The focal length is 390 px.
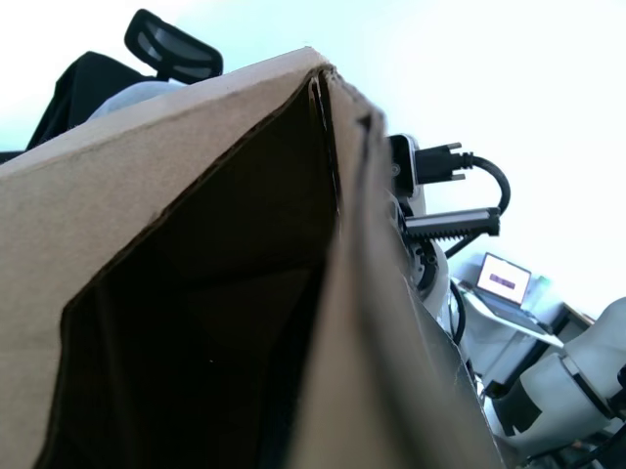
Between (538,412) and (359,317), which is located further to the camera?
(538,412)

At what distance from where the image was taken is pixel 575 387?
1.040ft

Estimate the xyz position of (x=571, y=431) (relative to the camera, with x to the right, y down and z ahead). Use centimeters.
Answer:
(21.2, 16.2, 31.3)

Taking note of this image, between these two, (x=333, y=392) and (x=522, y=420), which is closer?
(x=333, y=392)

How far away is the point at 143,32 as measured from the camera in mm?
1183

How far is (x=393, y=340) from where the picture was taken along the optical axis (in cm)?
7.5

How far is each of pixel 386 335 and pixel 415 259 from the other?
0.139 m

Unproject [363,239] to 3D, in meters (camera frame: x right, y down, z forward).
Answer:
(0.010, 0.001, 0.076)

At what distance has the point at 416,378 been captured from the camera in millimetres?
76

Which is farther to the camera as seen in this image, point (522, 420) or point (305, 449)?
point (522, 420)

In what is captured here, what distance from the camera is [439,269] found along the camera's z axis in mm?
214

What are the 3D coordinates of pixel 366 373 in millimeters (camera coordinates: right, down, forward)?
(10, 27, 74)

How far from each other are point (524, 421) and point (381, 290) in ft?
1.142

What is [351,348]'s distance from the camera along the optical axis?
0.074 metres

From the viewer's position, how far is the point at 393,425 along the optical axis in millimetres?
69

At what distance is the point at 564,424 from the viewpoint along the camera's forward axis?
12.39 inches

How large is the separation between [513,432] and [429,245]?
246mm

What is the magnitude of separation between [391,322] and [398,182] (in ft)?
0.544

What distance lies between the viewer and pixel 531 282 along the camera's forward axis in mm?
1604

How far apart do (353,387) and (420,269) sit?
146mm
